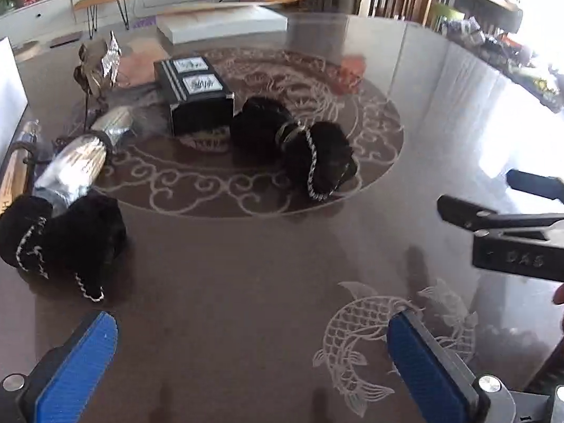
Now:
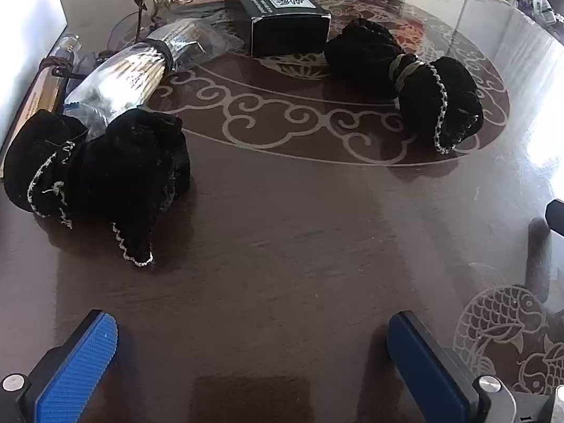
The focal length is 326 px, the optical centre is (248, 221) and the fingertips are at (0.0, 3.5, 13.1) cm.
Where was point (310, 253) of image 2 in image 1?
[210, 286]
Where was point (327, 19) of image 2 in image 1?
[230, 99]
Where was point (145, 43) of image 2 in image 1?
[90, 133]
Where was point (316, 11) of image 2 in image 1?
[222, 93]
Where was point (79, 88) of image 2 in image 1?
[44, 175]
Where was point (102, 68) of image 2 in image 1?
[60, 159]
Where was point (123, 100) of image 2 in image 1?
[77, 184]
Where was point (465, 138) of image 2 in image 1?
[341, 184]
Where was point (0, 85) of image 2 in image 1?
out of view
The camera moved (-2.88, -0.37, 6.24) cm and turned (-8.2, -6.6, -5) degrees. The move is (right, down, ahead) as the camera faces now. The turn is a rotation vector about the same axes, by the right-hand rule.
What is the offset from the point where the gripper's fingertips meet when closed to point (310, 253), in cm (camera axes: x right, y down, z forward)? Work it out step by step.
Same point in image 1: (210, 286)
Lens distortion: small
With the camera's turn undone = (210, 286) rotated by (8.2, 6.6, 5) degrees = (245, 236)
Parallax in x = 245 - 310 = -65 px
Pixels from centre = 245 - 248 = -3 px
Depth = (focal length * move right - pixels from centre * move ahead) / parallax = (326 * (-2.88) - (-3) * 6.24) / (-65) = (-938.88 - (-18.72)) / (-65) = -920.16 / (-65) = 14.2 cm
Right of the camera = (x - centre x) * depth / focal length = (310 - 248) * 14.2 / 326 = 2.7 cm
Down from the camera = (y - centre y) * depth / focal length = (253 - 221) * 14.2 / 326 = 1.4 cm
From the fingertips = (right, down, depth) - fingertips = (2.7, 1.4, 14.2) - (0.0, 3.5, 13.1) = (2.7, -2.1, 1.1) cm
Between the fingers? no
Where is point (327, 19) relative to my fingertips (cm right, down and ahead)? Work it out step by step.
Same point in image 1: (230, 99)
Lens distortion: too large to triangulate
Depth: about 19.4 cm
Right of the camera: about 5.6 cm
Down from the camera: about -14.3 cm
From the fingertips = (right, down, depth) - fingertips = (5.6, -14.3, 19.4) - (0.0, 3.5, 13.1) = (5.6, -17.8, 6.3) cm
Between the fingers? no
